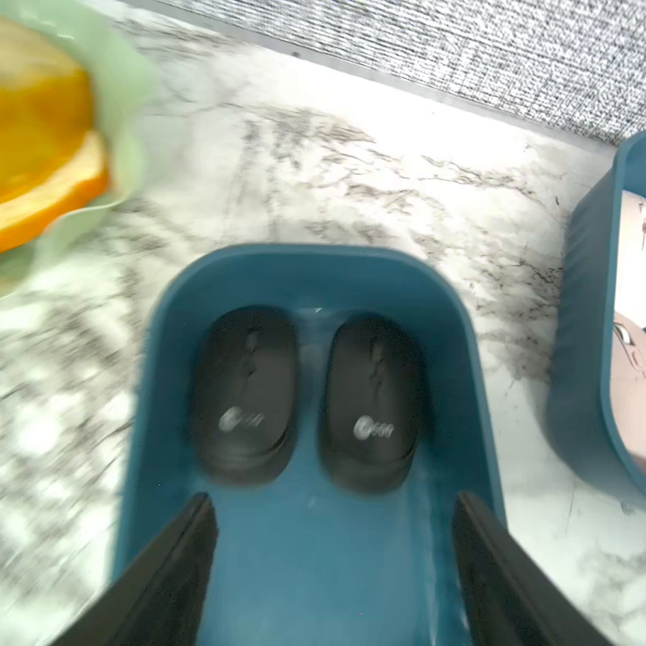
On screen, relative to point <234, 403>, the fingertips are lower.
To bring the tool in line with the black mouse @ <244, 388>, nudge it left.
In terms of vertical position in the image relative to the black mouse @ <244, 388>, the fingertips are further down.
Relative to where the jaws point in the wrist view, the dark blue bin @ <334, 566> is 0.118 meters down.
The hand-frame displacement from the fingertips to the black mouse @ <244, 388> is 0.052 meters left, 0.032 meters down and 0.095 meters forward.
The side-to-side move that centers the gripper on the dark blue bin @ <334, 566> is 0.004 meters left.
